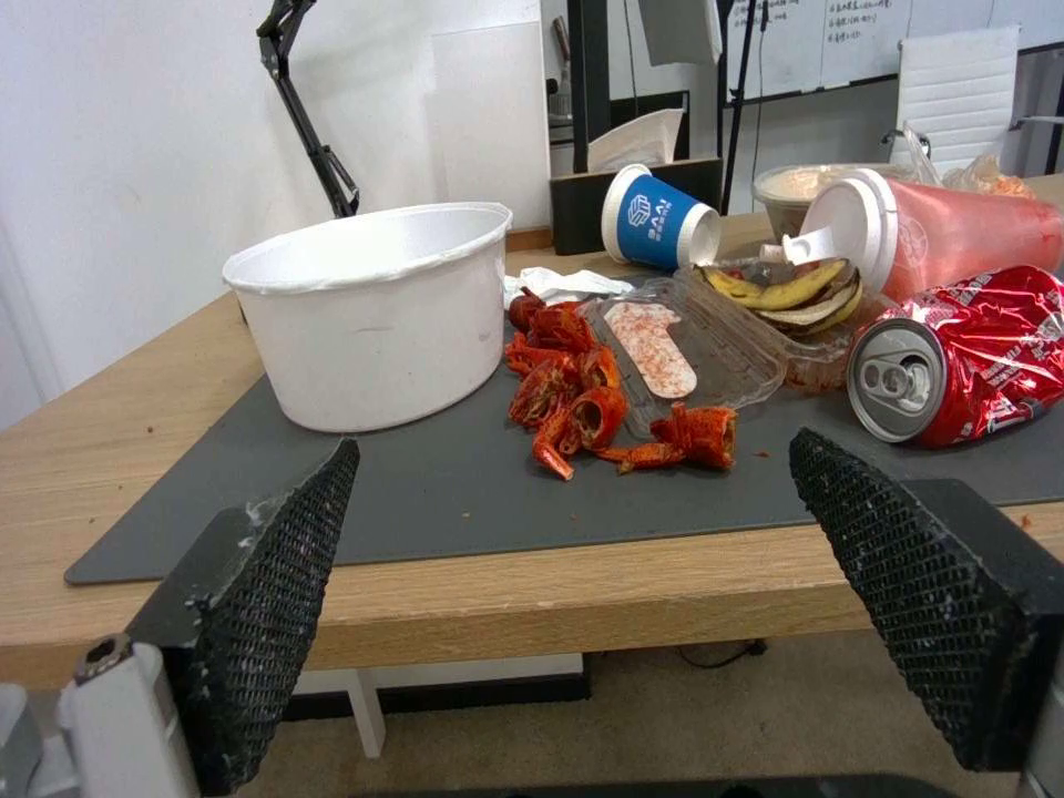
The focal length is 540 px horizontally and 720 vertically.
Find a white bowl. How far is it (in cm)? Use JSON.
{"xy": [378, 311], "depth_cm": 33.2}
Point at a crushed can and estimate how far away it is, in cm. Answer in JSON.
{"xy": [963, 365], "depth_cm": 26.8}
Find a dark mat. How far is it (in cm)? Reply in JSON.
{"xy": [466, 500], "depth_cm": 30.0}
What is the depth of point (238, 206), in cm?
82.4
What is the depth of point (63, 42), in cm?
73.6
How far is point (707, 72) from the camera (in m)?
2.41
